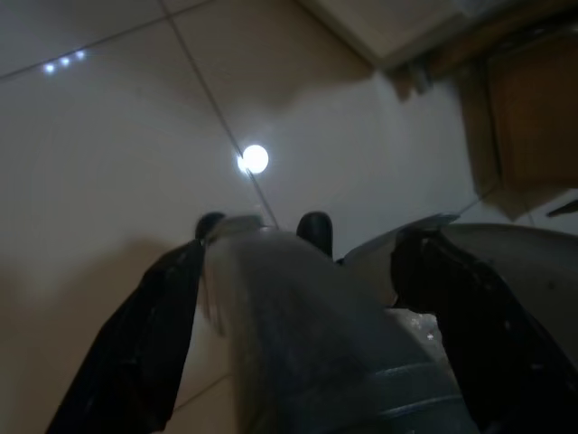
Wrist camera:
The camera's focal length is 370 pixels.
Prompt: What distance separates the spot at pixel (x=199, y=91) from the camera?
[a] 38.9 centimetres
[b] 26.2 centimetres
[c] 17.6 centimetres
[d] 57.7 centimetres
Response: d

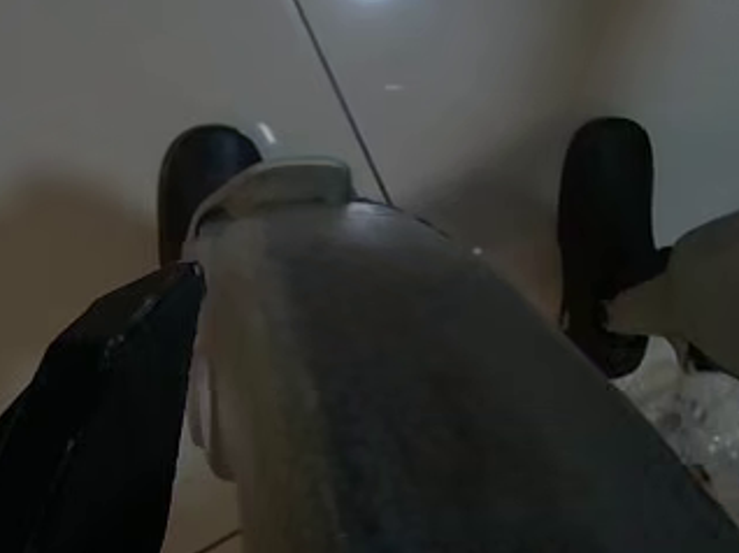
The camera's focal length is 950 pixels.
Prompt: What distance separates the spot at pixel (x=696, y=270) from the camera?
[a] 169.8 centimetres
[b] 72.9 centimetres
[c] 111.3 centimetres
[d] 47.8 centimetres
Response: d

